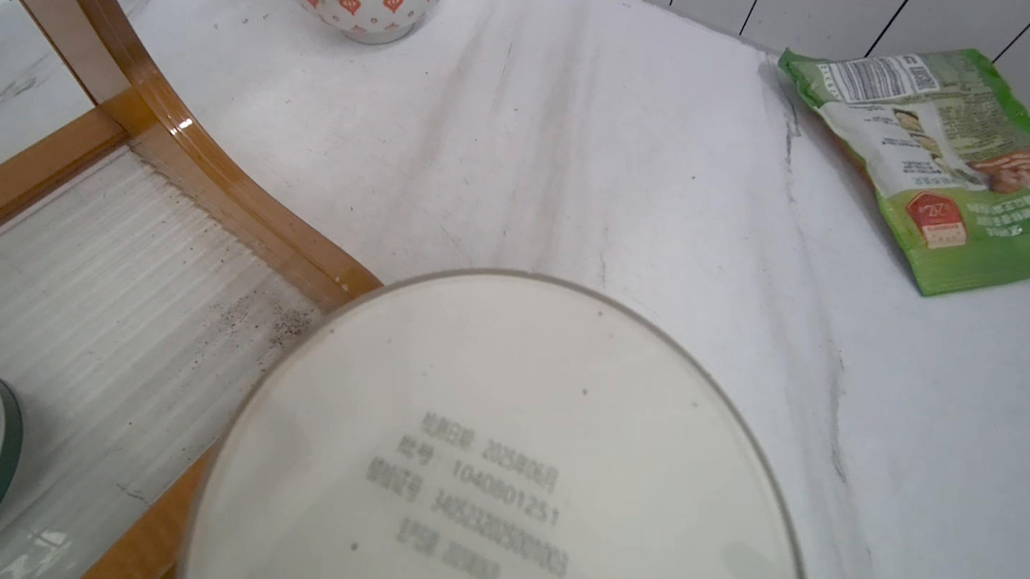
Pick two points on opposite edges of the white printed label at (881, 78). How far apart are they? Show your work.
Real span ≈ 5.6 cm
Endpoints: (825, 84), (931, 73)
Span in the image = sqrt((931 - 825)^2 + (84 - 73)^2) = 107 px
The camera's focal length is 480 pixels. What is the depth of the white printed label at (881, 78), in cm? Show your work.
Depth = focal length * real span / span in the image = 480 * 5.6 / 107 = 25.1 cm
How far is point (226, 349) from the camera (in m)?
0.18
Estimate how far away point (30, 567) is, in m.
0.15
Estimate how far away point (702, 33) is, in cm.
29.2
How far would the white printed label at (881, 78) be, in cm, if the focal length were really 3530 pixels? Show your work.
Depth = focal length * real span / span in the image = 3530 * 5.6 / 107 = 184.7 cm
